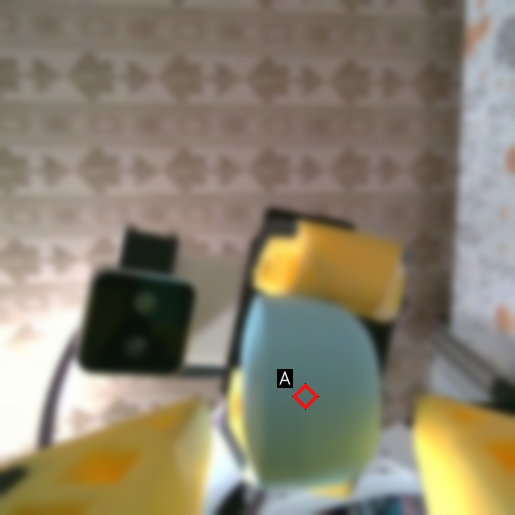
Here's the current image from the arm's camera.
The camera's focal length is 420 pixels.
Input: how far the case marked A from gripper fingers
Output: approx. 0.8cm
